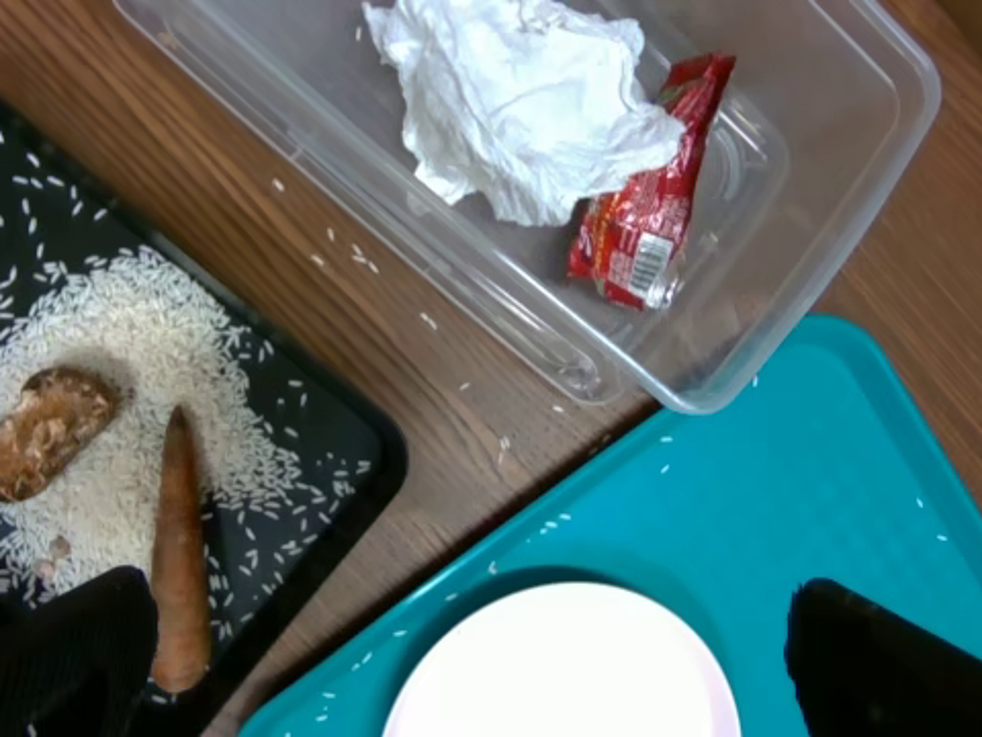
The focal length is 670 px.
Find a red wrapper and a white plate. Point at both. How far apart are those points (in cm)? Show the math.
Red wrapper: at (629, 242), depth ≈ 33.4 cm
White plate: at (575, 662), depth ≈ 34.0 cm
Offset in the image plane ≈ 21.5 cm
Depth offset = 34.0 − 33.4 = 0.6 cm
Total distance = √(offset in the image plane² + depth offset²) = √(21.5² + 0.6²) = 21.5 cm
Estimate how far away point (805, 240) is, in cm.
28.2
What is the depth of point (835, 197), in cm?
28.5
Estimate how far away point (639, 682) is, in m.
0.345
